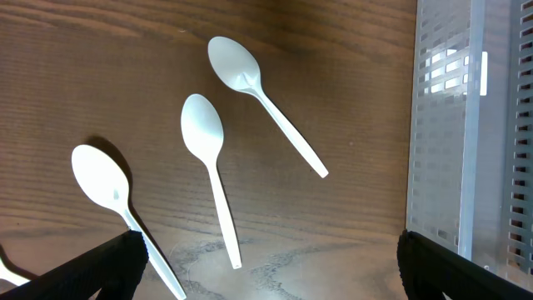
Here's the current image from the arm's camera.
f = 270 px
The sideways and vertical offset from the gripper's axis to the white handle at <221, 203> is 44 millimetres left and 86 millimetres down.
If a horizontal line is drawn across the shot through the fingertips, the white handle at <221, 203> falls above it.
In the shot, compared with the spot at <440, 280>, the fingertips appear higher.
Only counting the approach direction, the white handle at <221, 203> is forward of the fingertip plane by 137 millimetres.
